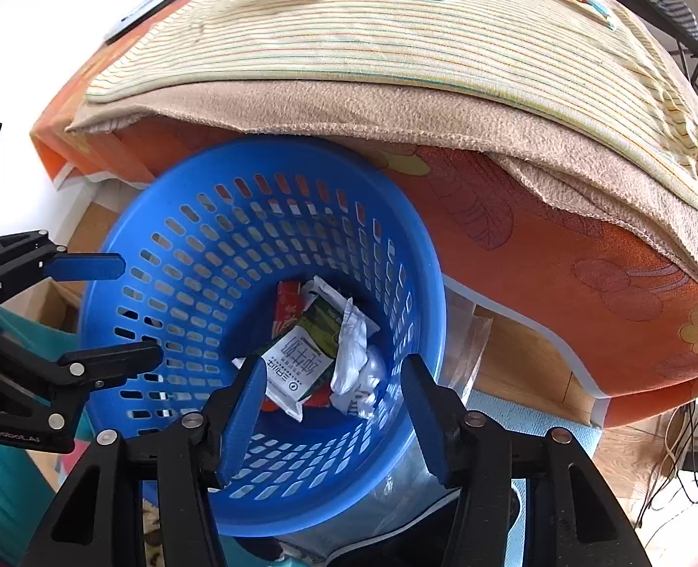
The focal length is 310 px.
Along the optical axis, the spot at pixel (226, 33) is offset behind the spot at pixel (343, 488) by 0.05 m.
Measured in 3D, the distance from the spot at pixel (343, 488) to the spot at pixel (335, 397) is 0.19 m.
The image puts the spot at pixel (392, 317) at a depth of 0.30 m.
From the viewpoint of this photo, the spot at pixel (498, 83) is 0.10 m away.
Looking through the camera, the spot at pixel (356, 124) is about 0.11 m away.
The actual distance between the spot at pixel (498, 83) and the spot at pixel (226, 33) is close to 0.20 m.
Taking depth into account, the spot at pixel (356, 124) and the spot at pixel (392, 317) are 0.21 m apart.
Between the spot at pixel (125, 364) and the spot at pixel (335, 397), the lens is nearest to the spot at pixel (125, 364).
